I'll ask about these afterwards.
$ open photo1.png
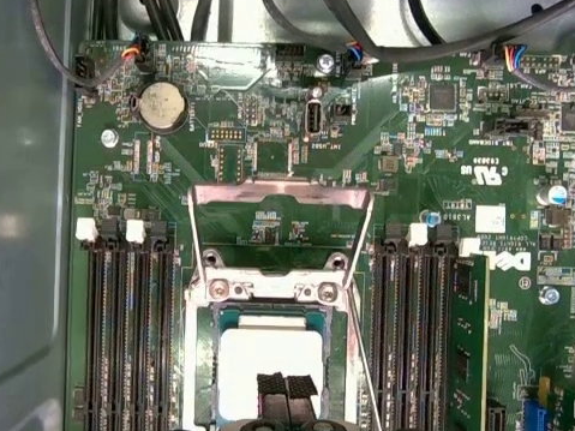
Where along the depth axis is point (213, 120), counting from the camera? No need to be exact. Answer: Around 21 cm.
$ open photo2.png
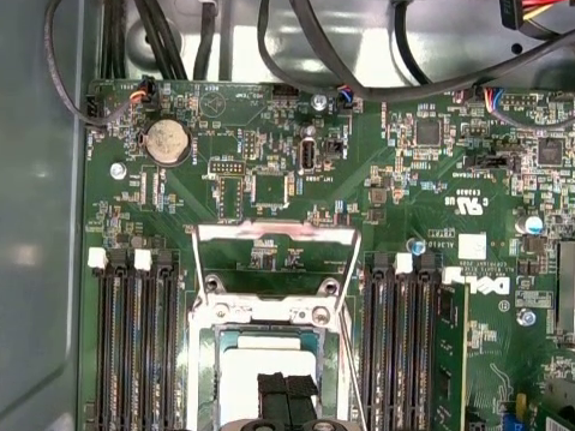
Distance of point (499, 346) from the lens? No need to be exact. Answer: Around 23 cm.
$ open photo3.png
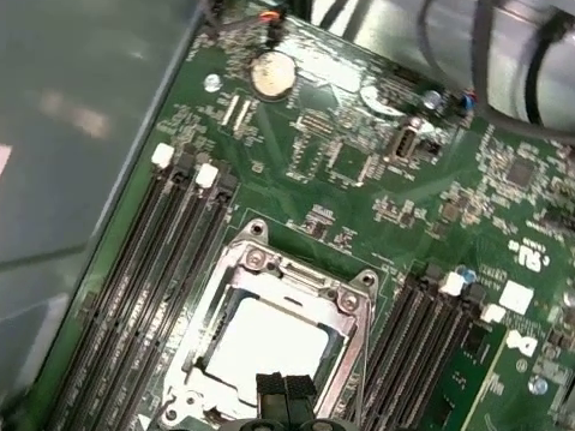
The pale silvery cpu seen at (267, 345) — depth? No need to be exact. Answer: Around 21 cm.
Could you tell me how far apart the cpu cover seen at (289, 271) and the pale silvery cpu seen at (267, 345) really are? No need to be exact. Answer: Around 3 cm.
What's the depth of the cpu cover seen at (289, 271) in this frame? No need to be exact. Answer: Around 21 cm.
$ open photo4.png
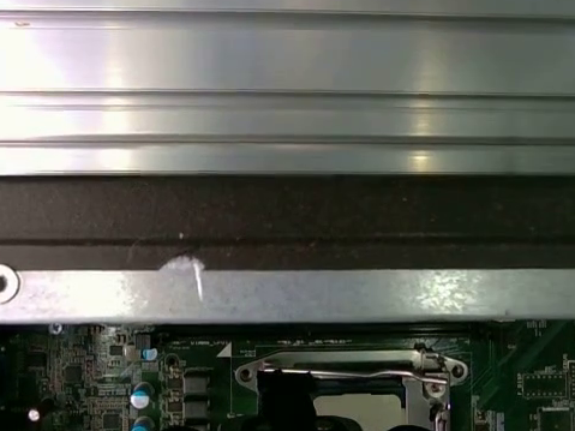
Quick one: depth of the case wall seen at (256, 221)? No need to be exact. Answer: Around 6 cm.
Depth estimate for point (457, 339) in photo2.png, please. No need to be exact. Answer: Around 20 cm.
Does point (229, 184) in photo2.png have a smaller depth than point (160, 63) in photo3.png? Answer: No.
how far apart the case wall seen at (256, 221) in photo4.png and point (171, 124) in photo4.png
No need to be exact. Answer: Around 19 cm.
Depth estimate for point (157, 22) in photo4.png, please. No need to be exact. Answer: Around 22 cm.
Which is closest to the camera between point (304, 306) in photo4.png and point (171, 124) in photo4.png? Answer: Point (304, 306) in photo4.png.
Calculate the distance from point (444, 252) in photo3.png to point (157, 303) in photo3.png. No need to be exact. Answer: Around 13 cm.
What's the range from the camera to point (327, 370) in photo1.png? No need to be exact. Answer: Around 21 cm.
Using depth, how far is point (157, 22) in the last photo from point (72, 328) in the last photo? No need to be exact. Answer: Around 15 cm.
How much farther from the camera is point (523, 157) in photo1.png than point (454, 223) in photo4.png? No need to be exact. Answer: 15 cm.
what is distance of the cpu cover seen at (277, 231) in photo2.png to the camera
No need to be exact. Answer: Around 22 cm.
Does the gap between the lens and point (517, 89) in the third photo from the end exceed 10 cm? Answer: Yes.
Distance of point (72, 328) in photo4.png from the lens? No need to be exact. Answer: Around 20 cm.
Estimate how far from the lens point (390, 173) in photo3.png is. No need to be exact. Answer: Around 22 cm.
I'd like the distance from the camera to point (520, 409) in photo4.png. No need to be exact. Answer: Around 22 cm.
